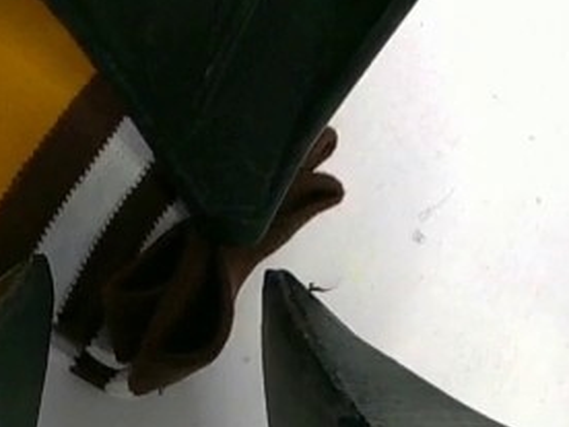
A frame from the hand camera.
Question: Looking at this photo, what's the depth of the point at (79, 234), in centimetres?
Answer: ~17.6 centimetres.

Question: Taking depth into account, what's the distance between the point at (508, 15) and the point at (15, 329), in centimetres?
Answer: ~19.4 centimetres.

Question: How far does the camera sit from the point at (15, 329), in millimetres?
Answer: ~114 millimetres.

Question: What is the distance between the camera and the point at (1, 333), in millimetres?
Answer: ~106 millimetres.

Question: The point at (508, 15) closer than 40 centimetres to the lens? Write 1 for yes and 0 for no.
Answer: 1

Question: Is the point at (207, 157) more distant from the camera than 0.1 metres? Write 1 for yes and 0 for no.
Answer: 1

